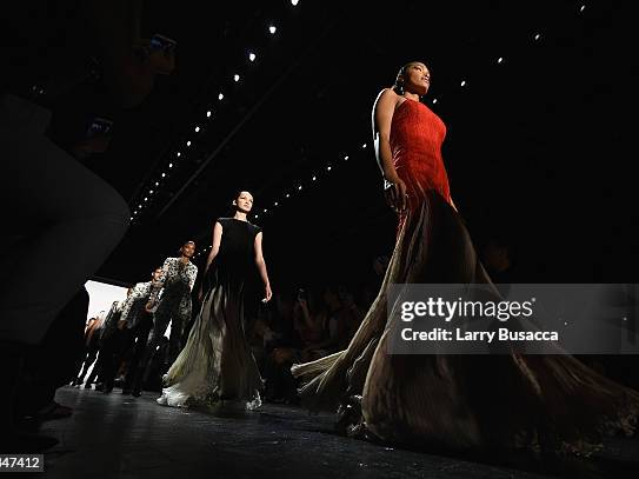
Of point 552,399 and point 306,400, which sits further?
point 306,400

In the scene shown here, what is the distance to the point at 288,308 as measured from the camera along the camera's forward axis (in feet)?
23.5

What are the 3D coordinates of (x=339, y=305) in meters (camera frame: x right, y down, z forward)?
(0.29, 0.96, 6.20)

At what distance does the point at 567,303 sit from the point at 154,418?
155 inches

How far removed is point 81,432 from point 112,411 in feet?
3.61

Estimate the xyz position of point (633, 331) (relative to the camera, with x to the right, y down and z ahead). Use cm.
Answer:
(296, 87, 398)

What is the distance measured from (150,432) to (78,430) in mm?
273

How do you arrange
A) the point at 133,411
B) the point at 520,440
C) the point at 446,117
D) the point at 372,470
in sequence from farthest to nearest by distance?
the point at 446,117 > the point at 133,411 > the point at 520,440 > the point at 372,470

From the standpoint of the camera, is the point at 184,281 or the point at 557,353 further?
the point at 184,281

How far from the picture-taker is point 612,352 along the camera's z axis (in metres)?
4.02

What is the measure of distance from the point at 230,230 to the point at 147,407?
1.65 metres

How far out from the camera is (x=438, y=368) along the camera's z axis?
1709 millimetres

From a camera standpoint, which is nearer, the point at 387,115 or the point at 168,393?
the point at 387,115

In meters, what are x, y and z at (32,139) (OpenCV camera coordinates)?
(-0.64, -0.22, 0.95)

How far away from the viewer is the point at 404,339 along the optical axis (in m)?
1.81

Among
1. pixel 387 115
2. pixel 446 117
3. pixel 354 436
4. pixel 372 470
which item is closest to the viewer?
pixel 372 470

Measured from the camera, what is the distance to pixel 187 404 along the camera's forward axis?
338 cm

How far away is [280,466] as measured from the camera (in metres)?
1.22

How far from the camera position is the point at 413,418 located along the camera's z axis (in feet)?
5.33

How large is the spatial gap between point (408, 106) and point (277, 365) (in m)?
4.63

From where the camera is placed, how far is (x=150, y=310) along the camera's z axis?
567 centimetres

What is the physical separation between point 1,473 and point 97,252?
53cm

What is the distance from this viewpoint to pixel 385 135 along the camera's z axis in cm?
219
